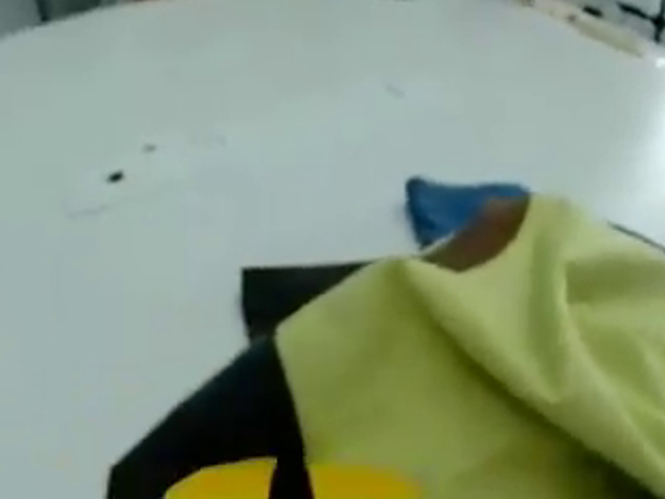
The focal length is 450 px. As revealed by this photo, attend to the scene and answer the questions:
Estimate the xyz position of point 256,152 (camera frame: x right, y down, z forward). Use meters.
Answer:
(-0.044, -0.058, 0.264)

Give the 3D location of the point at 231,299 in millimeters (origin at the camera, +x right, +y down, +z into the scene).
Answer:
(-40, 20, 176)

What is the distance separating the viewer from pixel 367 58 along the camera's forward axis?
0.433 metres

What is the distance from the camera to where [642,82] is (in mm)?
628

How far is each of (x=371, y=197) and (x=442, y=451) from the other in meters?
0.156

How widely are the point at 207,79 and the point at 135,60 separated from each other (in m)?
0.108

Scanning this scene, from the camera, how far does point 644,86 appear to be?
0.605m

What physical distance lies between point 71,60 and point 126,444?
44.8 cm

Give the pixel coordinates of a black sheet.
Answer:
(293, 301)

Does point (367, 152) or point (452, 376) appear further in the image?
point (367, 152)

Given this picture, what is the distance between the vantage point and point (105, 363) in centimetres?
14.5

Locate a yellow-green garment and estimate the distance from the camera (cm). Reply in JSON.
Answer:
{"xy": [546, 410], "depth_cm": 9.7}

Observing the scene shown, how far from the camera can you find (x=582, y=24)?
979 millimetres

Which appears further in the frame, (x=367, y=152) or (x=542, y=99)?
(x=542, y=99)

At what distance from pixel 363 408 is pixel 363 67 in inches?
14.37

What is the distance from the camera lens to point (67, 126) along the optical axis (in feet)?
0.926

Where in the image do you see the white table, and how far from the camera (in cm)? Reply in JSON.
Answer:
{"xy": [13, 261], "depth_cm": 17.7}

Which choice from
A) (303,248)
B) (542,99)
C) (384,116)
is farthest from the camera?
(542,99)

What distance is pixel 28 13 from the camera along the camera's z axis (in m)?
1.666

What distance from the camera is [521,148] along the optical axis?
0.310 metres
